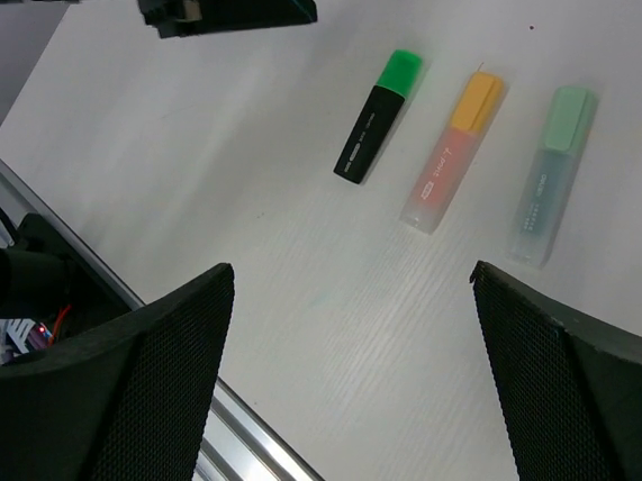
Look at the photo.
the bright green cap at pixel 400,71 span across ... 25 millimeters
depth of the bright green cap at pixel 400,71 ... 327 millimeters
